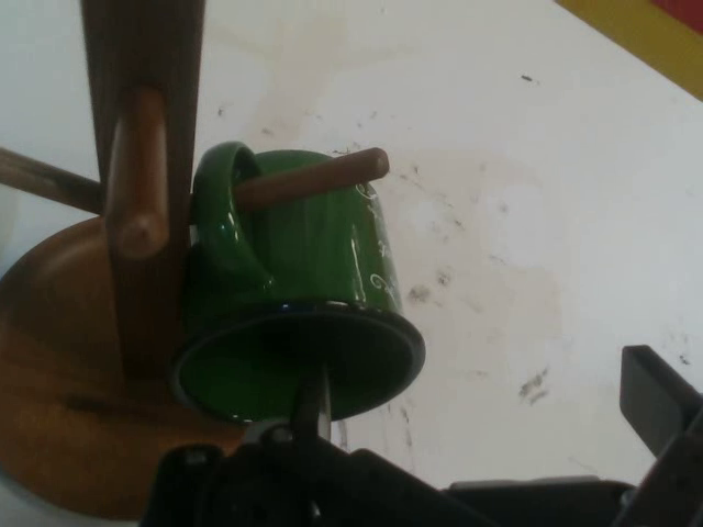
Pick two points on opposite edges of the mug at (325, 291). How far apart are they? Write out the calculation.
Actual size ≈ 7.3 cm
Opposite edges: (187, 276), (400, 300)
Size in the image = sqrt((400 - 187)^2 + (300 - 276)^2) = 214 px
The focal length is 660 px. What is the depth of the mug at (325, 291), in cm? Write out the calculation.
Distance from the camera = focal length * actual size / size in the image = 660 * 7.3 / 214 = 22.5 cm
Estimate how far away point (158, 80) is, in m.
0.144
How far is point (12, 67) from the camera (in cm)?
38.2
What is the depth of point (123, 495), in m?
0.273
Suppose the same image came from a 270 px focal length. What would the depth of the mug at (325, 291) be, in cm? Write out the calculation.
Distance from the camera = focal length * actual size / size in the image = 270 * 7.3 / 214 = 9.2 cm
